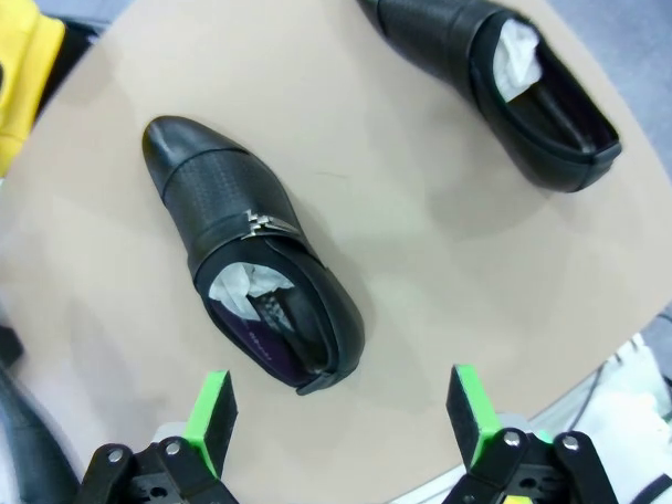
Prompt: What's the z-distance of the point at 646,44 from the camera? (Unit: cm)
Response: 96.6

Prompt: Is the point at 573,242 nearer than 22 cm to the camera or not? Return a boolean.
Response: false

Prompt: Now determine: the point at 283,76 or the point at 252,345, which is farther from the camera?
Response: point at 283,76

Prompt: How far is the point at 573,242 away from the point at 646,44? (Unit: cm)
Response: 132.5

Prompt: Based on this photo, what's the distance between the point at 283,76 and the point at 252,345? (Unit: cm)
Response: 22.8

